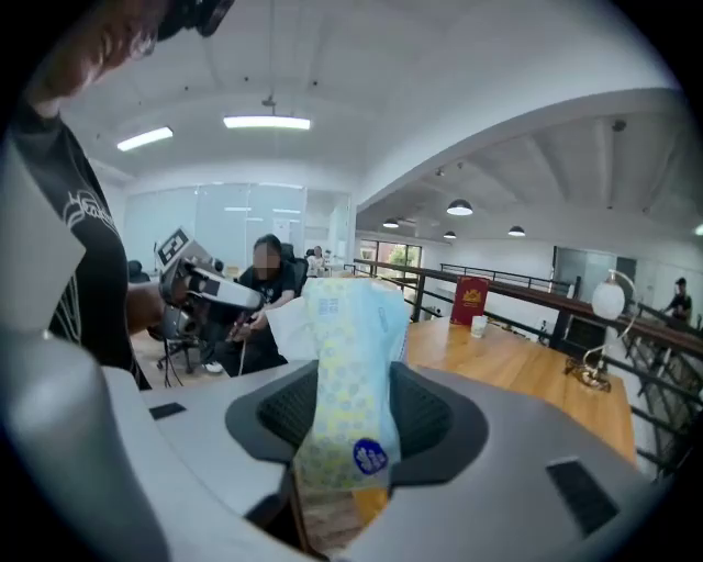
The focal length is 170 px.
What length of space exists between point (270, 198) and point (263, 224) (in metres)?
0.541

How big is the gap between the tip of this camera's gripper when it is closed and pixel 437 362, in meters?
0.552

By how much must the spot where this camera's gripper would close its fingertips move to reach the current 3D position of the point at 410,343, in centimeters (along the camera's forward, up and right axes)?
(53.7, -20.6, 24.1)

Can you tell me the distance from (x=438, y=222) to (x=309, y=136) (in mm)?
5121

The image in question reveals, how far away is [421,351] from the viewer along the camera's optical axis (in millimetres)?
578

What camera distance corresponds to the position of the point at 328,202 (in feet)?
10.686

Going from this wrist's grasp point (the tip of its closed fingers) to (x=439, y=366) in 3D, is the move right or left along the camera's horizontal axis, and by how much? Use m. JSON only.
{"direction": "right", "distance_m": 0.298}

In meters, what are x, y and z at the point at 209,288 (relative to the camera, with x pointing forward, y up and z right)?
(0.170, -0.010, -0.182)

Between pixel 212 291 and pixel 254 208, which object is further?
pixel 254 208

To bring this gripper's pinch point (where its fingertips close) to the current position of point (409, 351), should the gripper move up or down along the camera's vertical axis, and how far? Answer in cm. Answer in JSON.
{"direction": "down", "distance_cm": 21.7}

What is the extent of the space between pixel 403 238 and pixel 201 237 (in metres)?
5.918

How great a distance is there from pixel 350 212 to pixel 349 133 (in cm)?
161.6

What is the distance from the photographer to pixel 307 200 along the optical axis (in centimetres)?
309.9

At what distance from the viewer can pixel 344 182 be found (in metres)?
3.176

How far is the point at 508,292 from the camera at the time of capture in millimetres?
823

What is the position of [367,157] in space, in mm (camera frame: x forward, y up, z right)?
(3039, 2608, 290)

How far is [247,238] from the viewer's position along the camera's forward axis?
2.852 m

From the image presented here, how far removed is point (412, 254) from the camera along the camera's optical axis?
6.106 metres

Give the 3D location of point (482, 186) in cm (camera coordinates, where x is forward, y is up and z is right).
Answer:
(353.4, 261.5, 356.3)

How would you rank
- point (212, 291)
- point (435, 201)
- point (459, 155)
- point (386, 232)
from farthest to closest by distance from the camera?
point (386, 232)
point (435, 201)
point (459, 155)
point (212, 291)

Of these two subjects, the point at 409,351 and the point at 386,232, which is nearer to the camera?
the point at 409,351

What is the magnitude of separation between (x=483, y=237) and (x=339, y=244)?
5.304m

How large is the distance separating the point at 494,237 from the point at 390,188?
4808 millimetres

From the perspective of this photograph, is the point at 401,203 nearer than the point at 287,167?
No

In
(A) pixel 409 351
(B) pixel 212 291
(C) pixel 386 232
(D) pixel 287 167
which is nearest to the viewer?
(B) pixel 212 291

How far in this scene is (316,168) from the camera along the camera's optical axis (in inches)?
115.88

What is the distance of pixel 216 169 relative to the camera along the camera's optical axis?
92.84 inches
